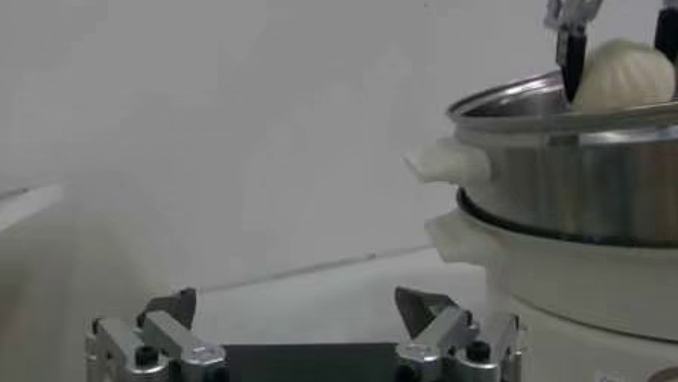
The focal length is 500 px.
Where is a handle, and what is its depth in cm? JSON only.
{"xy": [450, 162], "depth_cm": 34.5}
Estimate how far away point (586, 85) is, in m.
0.400
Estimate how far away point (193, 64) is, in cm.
68.6
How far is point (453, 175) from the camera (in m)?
0.341
